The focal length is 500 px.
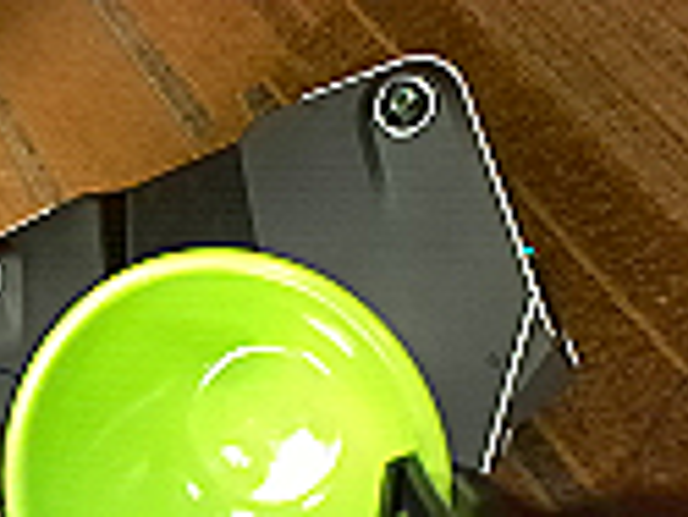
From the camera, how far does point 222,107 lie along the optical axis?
0.825 meters

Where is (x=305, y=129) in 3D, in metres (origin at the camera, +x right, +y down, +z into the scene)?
(-0.036, -0.123, 0.471)

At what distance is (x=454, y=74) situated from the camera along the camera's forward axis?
16.96 inches

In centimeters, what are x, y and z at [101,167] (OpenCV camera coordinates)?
(-43.8, -16.5, 90.7)

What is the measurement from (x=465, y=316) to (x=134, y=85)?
0.770m

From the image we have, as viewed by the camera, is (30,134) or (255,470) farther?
(30,134)

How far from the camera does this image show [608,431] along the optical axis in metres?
0.612

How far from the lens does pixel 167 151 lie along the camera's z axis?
0.859 meters

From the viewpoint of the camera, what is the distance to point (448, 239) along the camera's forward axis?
40.9cm

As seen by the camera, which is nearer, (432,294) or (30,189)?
(432,294)

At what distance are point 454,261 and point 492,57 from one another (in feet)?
1.340

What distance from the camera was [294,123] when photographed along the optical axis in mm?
476

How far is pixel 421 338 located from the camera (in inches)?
15.98

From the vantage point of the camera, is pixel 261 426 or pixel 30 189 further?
pixel 30 189

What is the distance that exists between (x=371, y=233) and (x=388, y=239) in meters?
0.016

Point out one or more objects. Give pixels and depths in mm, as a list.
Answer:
- light green bowl (239, 404): 154 mm

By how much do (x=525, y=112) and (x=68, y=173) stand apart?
2.634ft

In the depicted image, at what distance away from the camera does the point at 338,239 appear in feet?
1.459
